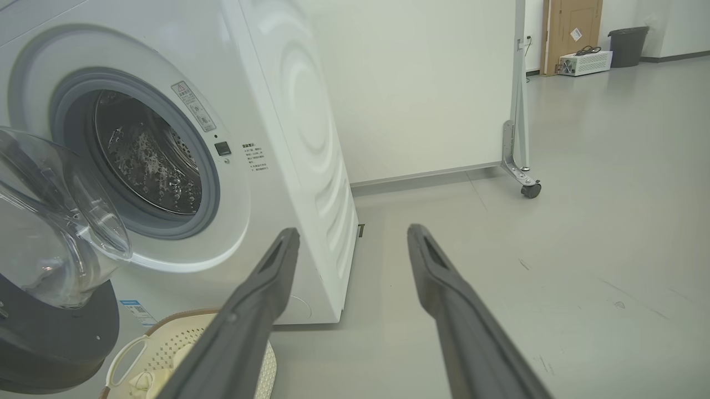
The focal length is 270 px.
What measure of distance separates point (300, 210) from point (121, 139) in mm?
419

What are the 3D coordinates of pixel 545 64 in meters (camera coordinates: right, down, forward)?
(1.782, -1.247, 2.515)

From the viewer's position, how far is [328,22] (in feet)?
2.823

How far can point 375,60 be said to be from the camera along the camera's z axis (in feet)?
2.974

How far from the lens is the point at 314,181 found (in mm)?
567

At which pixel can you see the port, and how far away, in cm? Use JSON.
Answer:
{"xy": [147, 157], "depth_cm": 56.7}

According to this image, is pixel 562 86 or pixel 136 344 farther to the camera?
pixel 562 86

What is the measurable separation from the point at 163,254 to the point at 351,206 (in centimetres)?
49.9

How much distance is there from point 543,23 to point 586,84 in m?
0.814

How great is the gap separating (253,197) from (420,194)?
775 millimetres

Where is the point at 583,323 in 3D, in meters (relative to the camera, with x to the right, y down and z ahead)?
(0.451, 0.246, 0.525)

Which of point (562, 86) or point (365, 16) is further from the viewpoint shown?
point (562, 86)

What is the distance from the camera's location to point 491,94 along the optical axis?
3.063ft

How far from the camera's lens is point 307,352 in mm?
603

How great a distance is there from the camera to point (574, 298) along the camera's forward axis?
0.576 m

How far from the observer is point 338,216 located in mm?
708

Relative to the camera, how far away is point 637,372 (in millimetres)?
430

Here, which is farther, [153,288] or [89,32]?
[153,288]
